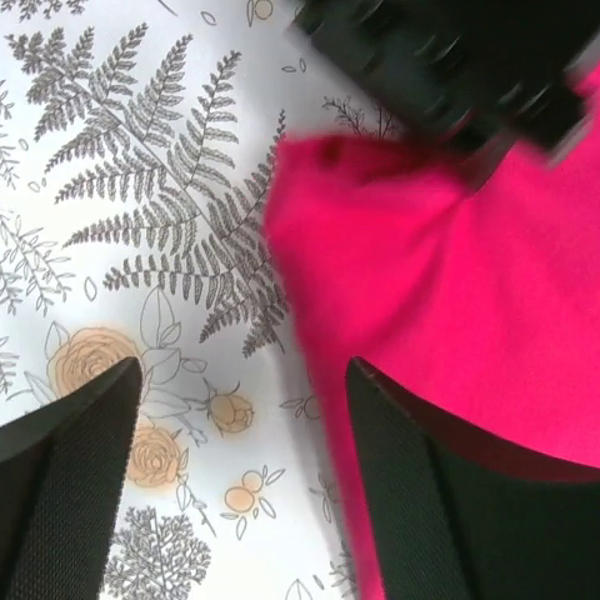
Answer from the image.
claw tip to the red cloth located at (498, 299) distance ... 10.1 centimeters
